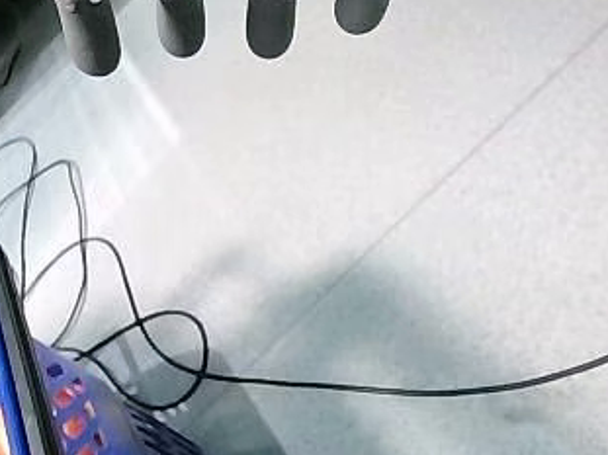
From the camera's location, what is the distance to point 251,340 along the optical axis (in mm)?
772

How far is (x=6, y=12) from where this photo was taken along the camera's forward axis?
65mm

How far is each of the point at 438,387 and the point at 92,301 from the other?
577mm

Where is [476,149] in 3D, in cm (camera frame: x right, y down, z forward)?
(20.1, -9.2, 77.4)

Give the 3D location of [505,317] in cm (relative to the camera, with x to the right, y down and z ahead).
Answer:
(19.3, 8.8, 64.3)

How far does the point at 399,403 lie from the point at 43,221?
2.729 ft

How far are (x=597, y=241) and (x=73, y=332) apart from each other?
0.729 metres

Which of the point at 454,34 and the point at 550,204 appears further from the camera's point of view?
the point at 454,34

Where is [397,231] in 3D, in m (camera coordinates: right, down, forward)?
(0.109, 0.006, 0.762)

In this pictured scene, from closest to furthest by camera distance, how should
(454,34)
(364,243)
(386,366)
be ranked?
1. (386,366)
2. (364,243)
3. (454,34)

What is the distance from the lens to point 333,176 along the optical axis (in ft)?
2.835

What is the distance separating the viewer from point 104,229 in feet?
3.487

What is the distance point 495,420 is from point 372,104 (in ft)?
1.550

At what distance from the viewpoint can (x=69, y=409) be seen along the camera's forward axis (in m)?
0.372

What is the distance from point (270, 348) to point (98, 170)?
0.614 m

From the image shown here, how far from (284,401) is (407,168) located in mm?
326

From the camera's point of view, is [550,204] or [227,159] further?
[227,159]

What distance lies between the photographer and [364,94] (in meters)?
0.925

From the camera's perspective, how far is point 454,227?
72.9 centimetres

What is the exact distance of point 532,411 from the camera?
58.5 centimetres

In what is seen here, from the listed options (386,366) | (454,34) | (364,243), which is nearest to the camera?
(386,366)

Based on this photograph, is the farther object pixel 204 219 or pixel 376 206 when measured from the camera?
pixel 204 219

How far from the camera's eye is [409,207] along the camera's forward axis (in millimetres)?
774
